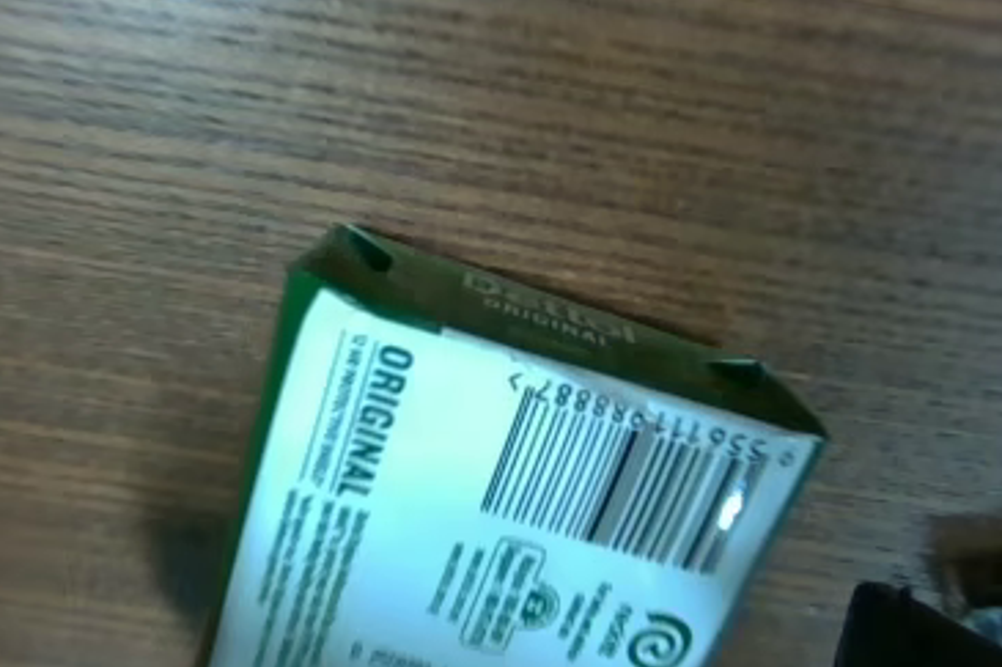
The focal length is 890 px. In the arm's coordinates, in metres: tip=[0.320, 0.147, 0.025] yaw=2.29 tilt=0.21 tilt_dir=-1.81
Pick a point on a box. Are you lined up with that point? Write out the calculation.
Box: pixel (498, 533)
Going straight down, the gripper lands at: (408, 622)
Offset right in the picture ≈ 0.009 m
Offset up in the picture ≈ 0.011 m
Picture right, in the arm's axes = (cos(yaw), sin(yaw)) = (cos(2.29), sin(2.29)) = (-0.659, 0.752)
Picture up, in the arm's axes = (-sin(yaw), cos(yaw)) = (-0.752, -0.659)
Move = offset right × picture right + offset up × picture up = 0.009 × (-0.659, 0.752) + 0.011 × (-0.752, -0.659) = (-0.014, 0.000) m
Goal = tip + move = (0.320, 0.147) + (-0.014, 0.000) = (0.306, 0.147) m
Distance to move = √((-0.014)² + 0.000²) = 0.014 m
Lined up (within 0.02 m)? 0.014 < 0.02, so yes
